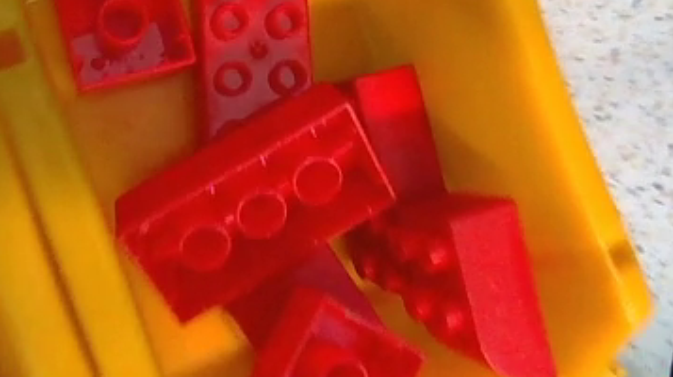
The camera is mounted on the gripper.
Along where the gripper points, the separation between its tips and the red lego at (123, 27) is 0.112 metres.
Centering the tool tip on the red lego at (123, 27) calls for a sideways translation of 0.054 metres to the left.
